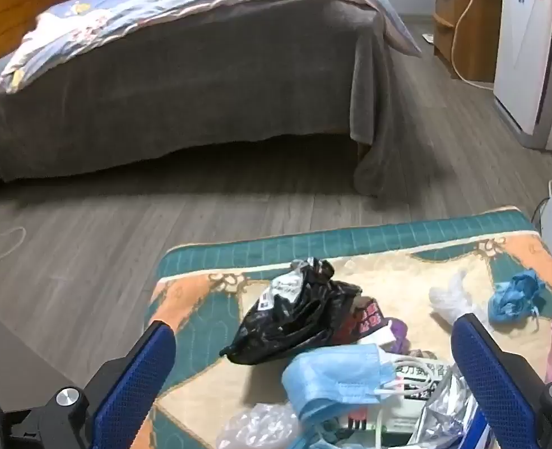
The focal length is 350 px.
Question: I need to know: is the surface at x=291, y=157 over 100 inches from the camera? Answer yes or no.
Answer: no

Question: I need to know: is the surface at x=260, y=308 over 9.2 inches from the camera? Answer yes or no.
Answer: yes

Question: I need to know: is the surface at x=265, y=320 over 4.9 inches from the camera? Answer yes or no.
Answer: yes

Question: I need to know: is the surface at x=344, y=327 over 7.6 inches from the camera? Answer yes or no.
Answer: yes

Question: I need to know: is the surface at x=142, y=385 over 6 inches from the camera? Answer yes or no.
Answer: no

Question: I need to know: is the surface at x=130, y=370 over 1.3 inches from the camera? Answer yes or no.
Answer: yes

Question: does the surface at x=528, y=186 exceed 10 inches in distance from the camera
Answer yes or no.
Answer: yes

